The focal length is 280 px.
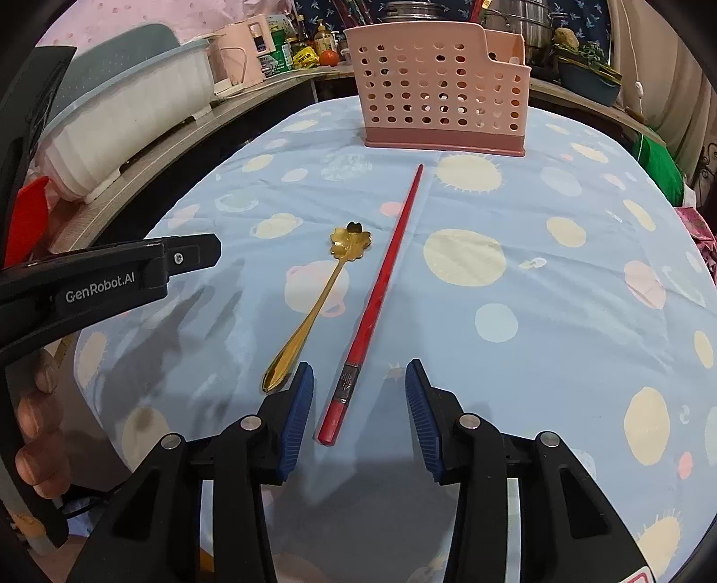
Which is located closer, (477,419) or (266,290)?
(477,419)

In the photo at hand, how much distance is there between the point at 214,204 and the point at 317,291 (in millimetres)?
197

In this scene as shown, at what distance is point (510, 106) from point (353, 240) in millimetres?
221

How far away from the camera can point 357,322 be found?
150 mm

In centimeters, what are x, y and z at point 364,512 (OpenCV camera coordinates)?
(0.2, 8.8, 9.2)

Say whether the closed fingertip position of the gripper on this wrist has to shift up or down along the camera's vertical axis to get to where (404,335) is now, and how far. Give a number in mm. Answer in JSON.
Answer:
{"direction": "up", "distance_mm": 19}

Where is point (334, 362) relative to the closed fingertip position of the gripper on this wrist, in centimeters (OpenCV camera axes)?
(-1.4, -0.6, 0.8)

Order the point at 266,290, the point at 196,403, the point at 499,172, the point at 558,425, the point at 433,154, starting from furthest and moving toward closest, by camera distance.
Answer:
the point at 433,154
the point at 499,172
the point at 266,290
the point at 196,403
the point at 558,425

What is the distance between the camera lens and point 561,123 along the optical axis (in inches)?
12.41

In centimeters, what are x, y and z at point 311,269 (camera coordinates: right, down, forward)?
(-3.2, -2.1, 17.9)

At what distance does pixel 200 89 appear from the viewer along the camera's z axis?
1.185ft

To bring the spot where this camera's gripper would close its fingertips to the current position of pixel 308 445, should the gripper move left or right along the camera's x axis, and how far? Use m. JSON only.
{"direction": "left", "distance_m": 0.025}

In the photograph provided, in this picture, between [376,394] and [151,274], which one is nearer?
[151,274]

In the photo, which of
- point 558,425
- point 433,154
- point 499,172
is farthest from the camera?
point 433,154

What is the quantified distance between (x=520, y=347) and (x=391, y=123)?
25.6cm

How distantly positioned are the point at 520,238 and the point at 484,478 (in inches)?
6.45

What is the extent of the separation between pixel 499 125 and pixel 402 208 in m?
0.16

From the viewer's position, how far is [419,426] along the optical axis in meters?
0.09

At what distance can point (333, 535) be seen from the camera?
3.41 inches

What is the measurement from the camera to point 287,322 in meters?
0.16

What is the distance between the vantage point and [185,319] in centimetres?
17.2

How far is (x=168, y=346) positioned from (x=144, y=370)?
0.03 meters

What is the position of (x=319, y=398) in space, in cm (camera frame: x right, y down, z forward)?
(-2.0, 4.6, 12.7)

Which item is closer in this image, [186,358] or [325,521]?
[325,521]

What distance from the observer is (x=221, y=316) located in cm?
16.7

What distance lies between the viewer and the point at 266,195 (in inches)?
9.90

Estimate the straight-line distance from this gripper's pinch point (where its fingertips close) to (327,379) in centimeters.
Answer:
1.8
